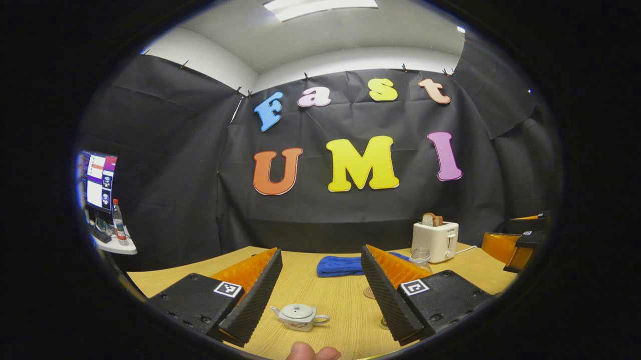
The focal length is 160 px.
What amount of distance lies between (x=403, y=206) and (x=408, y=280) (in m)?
0.653

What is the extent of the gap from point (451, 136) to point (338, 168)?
0.677m

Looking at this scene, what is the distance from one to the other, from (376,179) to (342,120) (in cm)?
42.4

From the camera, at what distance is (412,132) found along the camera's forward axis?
702 mm

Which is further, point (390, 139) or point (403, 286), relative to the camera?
point (390, 139)

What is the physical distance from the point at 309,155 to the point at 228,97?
968mm

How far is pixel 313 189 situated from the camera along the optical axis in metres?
0.776

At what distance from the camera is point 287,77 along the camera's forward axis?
1297mm

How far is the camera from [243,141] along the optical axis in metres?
0.953

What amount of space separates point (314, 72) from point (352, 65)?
38.8 cm

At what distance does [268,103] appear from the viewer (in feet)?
3.299

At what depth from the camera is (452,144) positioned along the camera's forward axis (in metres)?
0.598

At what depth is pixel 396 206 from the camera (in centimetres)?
64.9

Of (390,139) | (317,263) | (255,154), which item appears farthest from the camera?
(255,154)

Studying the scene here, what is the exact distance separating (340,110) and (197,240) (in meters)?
1.219

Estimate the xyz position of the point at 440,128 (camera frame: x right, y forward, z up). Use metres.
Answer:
(0.672, 0.644, 0.347)

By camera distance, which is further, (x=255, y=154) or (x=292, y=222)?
(x=255, y=154)

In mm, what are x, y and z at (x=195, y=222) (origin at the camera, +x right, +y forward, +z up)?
(-707, 685, -255)

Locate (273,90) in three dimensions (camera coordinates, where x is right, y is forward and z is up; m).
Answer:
(-0.363, 1.030, 0.840)

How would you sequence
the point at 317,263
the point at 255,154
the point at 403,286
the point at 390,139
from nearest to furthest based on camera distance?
the point at 403,286 < the point at 317,263 < the point at 390,139 < the point at 255,154

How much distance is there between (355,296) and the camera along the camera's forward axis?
0.980 feet

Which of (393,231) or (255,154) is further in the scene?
(255,154)

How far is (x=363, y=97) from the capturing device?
33.34 inches
